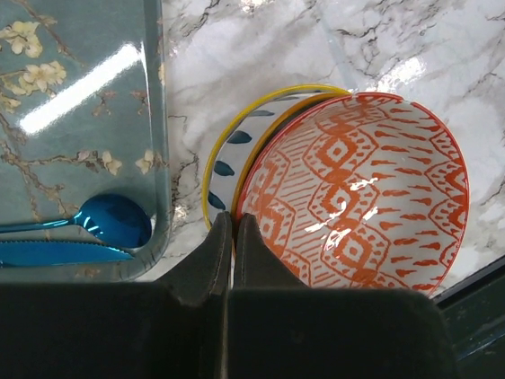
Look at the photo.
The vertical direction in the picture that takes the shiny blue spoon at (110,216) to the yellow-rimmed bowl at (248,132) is up.
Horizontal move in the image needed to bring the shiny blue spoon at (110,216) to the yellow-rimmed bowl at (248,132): right.
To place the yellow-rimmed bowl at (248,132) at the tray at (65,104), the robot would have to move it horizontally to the left in the image.
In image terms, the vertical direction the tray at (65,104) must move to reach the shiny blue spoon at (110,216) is down.
